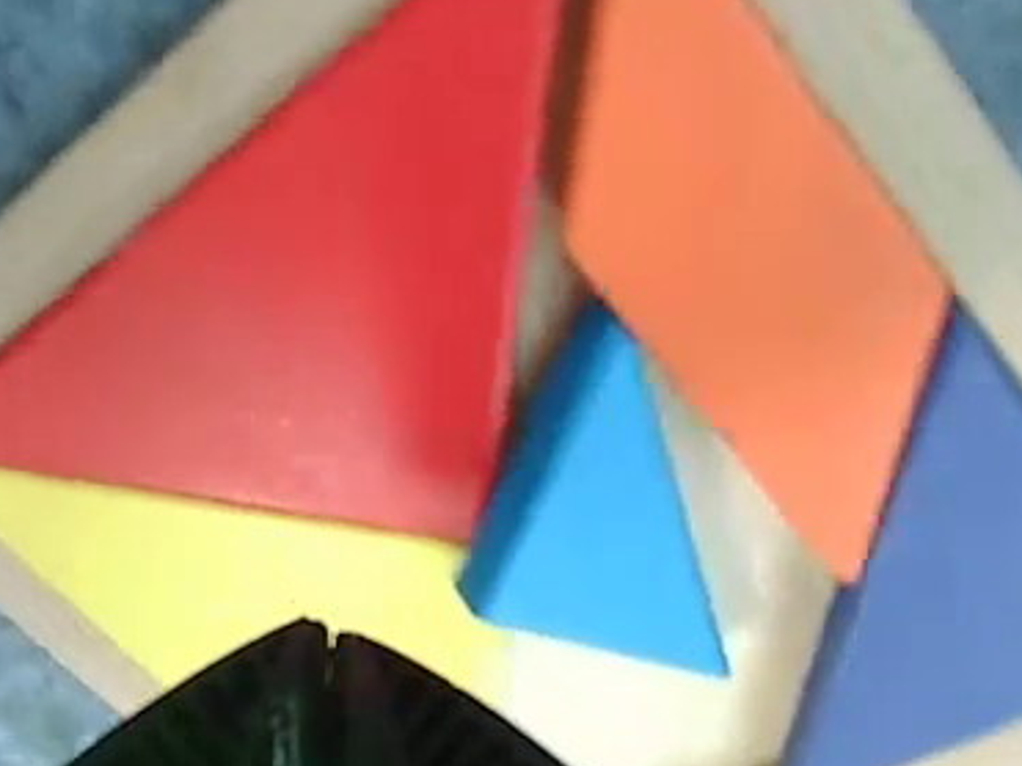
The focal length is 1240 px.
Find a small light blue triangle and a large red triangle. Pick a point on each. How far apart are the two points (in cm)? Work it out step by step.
Small light blue triangle: at (582, 552), depth ≈ 13.2 cm
Large red triangle: at (293, 345), depth ≈ 12.7 cm
Difference in the image plane ≈ 3.7 cm
Depth difference = 13.2 - 12.7 = 0.5 cm
Total distance = sqrt(difference in the image plane^2 + depth difference^2) = sqrt(3.7^2 + 0.5^2) = 3.7 cm
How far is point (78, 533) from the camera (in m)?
0.146
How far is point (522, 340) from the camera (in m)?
0.126
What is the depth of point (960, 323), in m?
0.115
